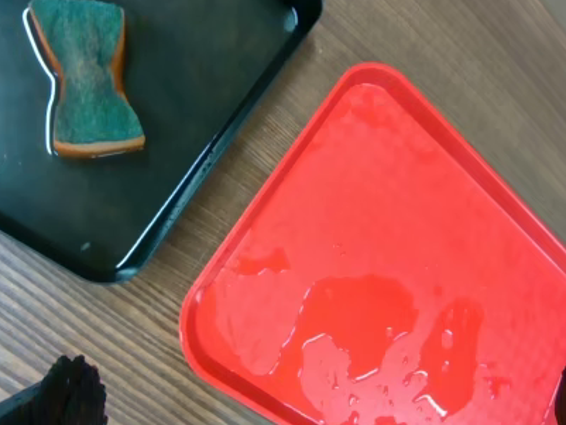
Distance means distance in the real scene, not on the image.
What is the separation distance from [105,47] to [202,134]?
0.08 metres

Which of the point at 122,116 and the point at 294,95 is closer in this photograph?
the point at 122,116

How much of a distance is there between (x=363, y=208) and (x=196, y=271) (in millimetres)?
149

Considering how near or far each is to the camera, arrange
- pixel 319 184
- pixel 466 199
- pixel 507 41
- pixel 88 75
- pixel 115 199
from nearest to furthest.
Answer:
pixel 88 75
pixel 115 199
pixel 319 184
pixel 466 199
pixel 507 41

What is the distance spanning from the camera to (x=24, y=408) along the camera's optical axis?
0.08 m

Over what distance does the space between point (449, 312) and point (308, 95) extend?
23.7 cm

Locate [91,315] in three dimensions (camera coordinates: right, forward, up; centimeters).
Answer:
(-12.5, 31.2, -6.8)

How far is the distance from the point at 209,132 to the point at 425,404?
0.30 m

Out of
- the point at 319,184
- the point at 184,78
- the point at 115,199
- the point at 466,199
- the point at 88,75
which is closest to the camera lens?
the point at 88,75

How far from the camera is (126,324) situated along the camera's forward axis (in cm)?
31.9

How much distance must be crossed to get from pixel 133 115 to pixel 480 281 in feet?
1.12

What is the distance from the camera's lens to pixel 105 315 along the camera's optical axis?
31.5cm

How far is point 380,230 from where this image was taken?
1.300 ft

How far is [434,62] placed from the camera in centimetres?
43.9

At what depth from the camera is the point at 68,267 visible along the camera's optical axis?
298 mm

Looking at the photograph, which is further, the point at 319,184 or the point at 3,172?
the point at 319,184

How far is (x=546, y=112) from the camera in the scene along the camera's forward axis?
0.49m

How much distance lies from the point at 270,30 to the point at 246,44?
0.03 m

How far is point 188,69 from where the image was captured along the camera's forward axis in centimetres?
34.7

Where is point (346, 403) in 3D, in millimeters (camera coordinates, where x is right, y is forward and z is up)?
(53, 371, -158)

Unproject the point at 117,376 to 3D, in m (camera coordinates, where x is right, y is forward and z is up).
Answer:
(-0.109, 0.314, -0.110)

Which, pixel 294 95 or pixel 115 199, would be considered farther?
pixel 294 95

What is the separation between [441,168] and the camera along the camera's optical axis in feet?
1.40
